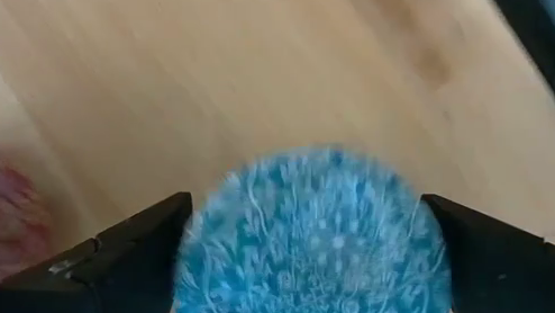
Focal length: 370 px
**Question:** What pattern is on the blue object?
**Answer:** Pale squiggly lines and dots

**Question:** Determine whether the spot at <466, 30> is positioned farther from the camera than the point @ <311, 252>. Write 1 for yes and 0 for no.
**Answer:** 1

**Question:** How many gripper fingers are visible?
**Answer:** Two

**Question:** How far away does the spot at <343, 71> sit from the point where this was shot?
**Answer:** 123 millimeters.

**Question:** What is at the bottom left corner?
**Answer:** A black gripper finger

